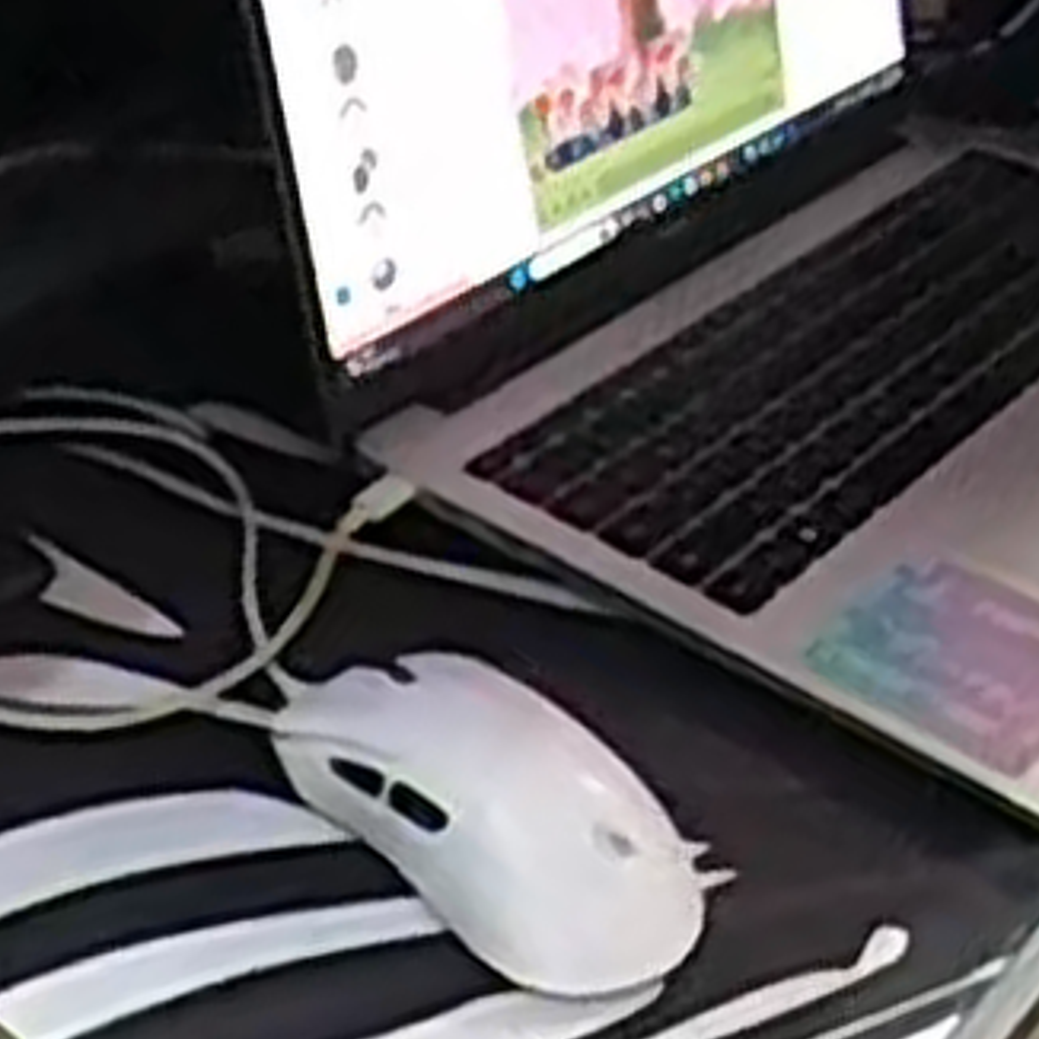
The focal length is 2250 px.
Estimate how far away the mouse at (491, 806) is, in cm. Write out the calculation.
Opposite edges: (342, 670), (673, 971)
Real size ~ 10.9 cm
Size in the image = sqrt((673 - 342)**2 + (971 - 670)**2) = 447 px
Distance = focal length * real size / size in the image = 2250 * 10.9 / 447 = 54.9 cm
